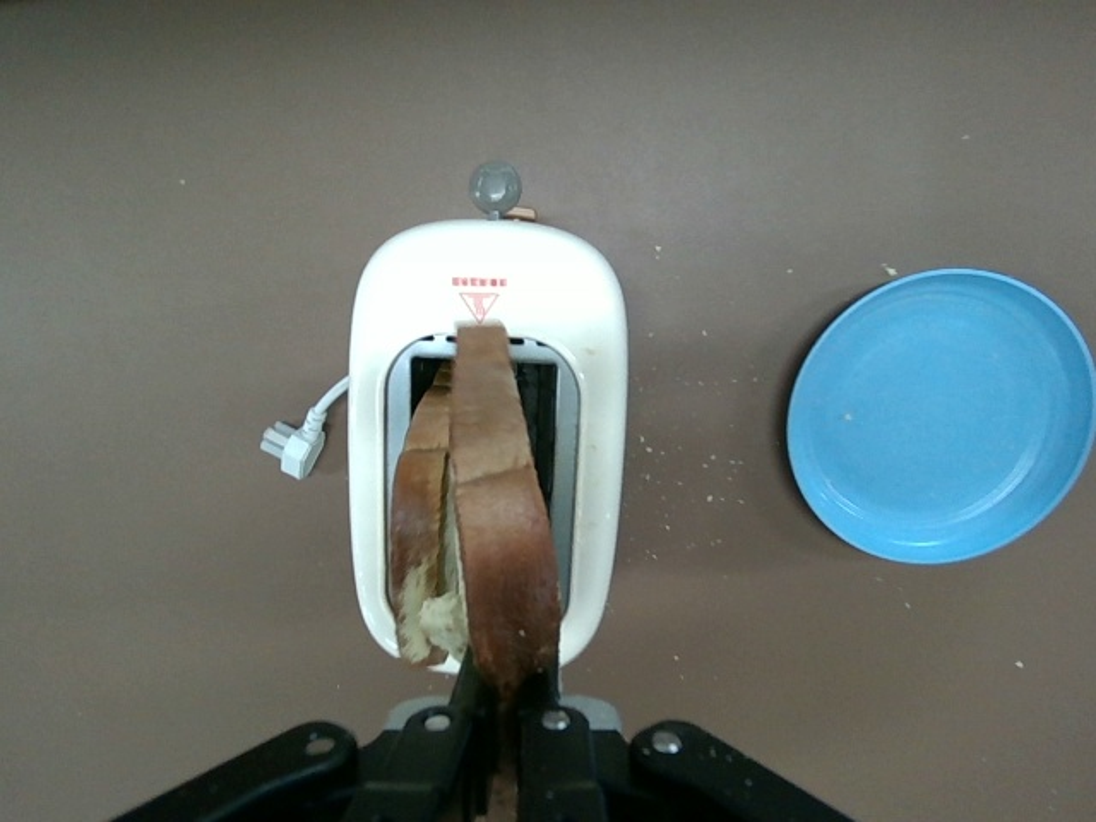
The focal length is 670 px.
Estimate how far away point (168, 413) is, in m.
0.470
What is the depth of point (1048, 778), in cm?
50.8
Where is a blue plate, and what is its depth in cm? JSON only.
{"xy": [942, 418], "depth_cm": 44.7}
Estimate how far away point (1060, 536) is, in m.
0.470
